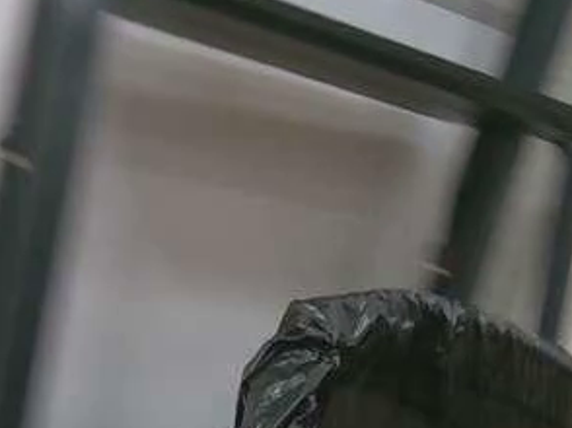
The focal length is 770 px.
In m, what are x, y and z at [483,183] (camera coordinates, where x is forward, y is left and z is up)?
(0.893, -0.222, 0.032)

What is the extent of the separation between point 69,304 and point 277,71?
0.350 meters

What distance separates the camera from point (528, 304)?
92.2 cm

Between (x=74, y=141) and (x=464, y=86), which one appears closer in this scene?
(x=74, y=141)

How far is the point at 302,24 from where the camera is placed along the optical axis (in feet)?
1.820

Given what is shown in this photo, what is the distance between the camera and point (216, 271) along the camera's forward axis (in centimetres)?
90.1

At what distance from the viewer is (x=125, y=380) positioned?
2.889 ft

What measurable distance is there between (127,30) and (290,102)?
20.4 cm

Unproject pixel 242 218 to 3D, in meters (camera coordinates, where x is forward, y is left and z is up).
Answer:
(0.900, 0.052, -0.007)

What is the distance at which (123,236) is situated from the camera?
84.5cm

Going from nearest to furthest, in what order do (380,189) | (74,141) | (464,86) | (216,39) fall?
(74,141) < (464,86) < (216,39) < (380,189)

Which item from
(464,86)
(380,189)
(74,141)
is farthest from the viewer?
(380,189)

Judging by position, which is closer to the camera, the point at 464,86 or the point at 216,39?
the point at 464,86

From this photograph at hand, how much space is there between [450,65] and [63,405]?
1.841 ft

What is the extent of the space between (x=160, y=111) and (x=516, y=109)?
36.7 centimetres

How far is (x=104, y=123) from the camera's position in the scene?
806 millimetres

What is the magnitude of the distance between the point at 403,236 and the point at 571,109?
0.348m

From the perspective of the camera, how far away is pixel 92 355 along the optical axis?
857 millimetres

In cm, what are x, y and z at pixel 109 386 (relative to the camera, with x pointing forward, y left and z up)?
(87.4, 20.7, -20.3)

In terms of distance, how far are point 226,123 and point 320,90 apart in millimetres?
119

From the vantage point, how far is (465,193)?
2.954ft

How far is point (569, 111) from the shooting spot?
68.8 cm
